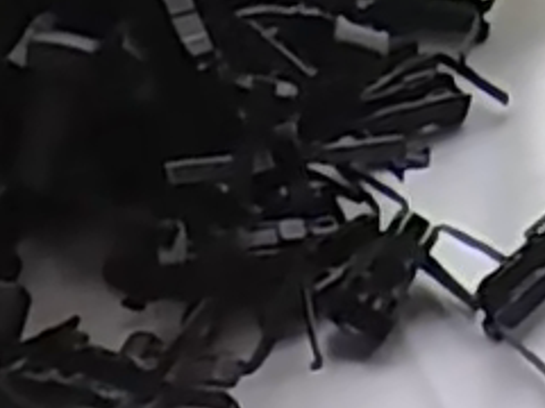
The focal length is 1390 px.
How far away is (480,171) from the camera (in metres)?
0.496

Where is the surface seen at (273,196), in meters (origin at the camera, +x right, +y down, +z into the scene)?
(0.000, -0.003, 0.447)

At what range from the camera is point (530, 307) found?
0.425 m

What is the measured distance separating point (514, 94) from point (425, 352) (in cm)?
12.8

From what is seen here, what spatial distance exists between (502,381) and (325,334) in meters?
0.060

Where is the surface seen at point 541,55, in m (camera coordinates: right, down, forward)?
(0.104, -0.058, 0.532)

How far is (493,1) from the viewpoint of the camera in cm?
56.8

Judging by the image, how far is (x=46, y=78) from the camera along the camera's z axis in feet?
1.405

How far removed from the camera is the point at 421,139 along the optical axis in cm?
51.6

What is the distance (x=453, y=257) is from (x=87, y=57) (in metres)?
0.131

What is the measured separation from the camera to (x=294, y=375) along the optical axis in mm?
436

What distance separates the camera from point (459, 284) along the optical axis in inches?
17.50

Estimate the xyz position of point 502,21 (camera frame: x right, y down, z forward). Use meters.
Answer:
(0.093, -0.074, 0.557)

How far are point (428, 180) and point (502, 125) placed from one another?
37mm

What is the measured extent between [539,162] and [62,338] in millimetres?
177

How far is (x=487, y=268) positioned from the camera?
1.447 feet

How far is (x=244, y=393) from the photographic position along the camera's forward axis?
43.4 cm

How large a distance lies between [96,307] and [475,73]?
0.169 metres
